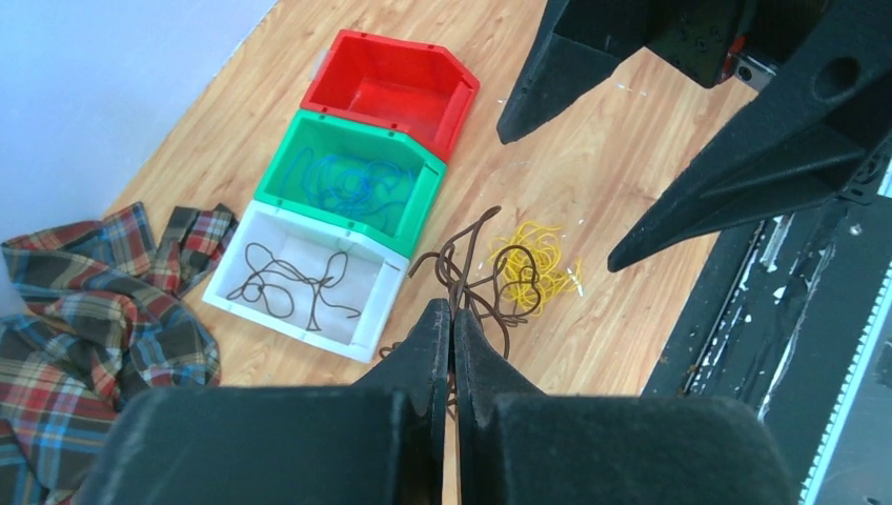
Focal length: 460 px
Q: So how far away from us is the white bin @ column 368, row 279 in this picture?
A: 0.531 meters.
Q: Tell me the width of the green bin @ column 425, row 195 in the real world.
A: 0.119 meters.
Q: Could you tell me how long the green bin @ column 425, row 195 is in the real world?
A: 0.184 meters.
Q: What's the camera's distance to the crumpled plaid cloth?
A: 0.523 meters.
